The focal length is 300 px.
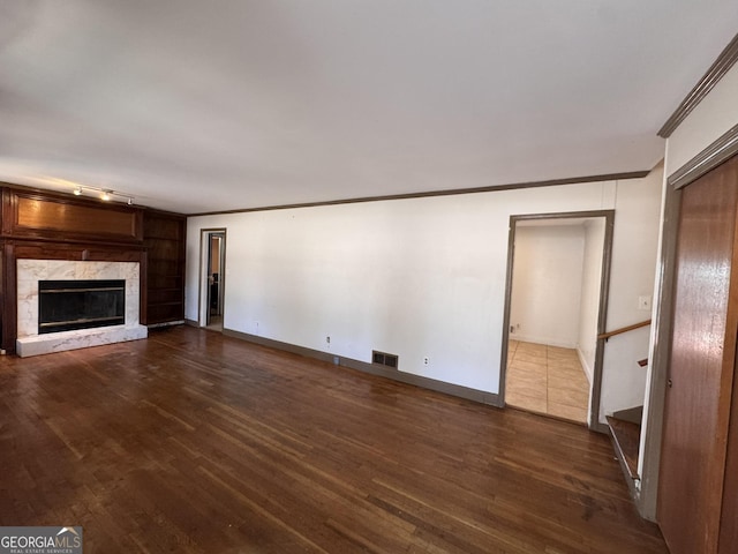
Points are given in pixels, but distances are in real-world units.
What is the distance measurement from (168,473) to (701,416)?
3.13m

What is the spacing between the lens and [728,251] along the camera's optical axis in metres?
1.32

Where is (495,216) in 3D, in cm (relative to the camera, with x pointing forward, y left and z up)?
(336, -142, 68)

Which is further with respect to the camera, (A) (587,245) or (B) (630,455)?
(A) (587,245)

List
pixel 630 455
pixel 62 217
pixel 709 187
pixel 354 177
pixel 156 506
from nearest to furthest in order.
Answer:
pixel 709 187
pixel 156 506
pixel 630 455
pixel 354 177
pixel 62 217

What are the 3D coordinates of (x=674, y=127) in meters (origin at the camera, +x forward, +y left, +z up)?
(1.80, -1.83, 0.90)

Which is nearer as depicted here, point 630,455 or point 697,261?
point 697,261

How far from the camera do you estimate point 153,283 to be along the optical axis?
20.7 feet

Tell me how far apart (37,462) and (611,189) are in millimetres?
5164

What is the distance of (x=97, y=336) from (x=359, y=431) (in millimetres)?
4946

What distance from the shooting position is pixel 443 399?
11.4ft

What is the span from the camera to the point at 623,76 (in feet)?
4.61

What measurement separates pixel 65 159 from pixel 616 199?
534cm

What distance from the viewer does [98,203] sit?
16.6 feet

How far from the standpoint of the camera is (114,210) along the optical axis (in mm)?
5277

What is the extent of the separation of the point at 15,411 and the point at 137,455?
1644mm

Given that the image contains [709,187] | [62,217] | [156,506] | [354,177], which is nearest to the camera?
[709,187]

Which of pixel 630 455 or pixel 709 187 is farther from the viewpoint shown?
pixel 630 455

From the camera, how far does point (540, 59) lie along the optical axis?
1294mm

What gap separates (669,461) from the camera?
174 centimetres

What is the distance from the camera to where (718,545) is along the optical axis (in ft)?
4.16

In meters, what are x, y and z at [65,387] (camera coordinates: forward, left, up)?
(3.35, 3.40, -1.23)

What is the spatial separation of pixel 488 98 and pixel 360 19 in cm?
84
